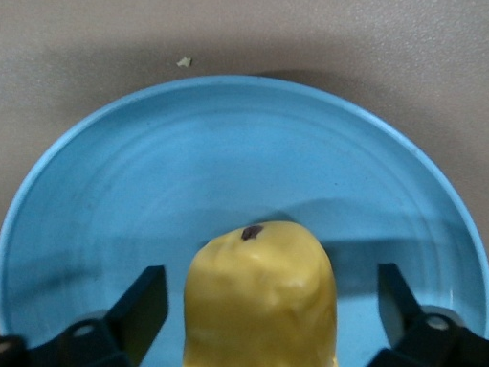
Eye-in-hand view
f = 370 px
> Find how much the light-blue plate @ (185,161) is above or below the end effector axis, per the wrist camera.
5.1 centimetres up
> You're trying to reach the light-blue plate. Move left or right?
left
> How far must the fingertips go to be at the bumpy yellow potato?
4.4 centimetres
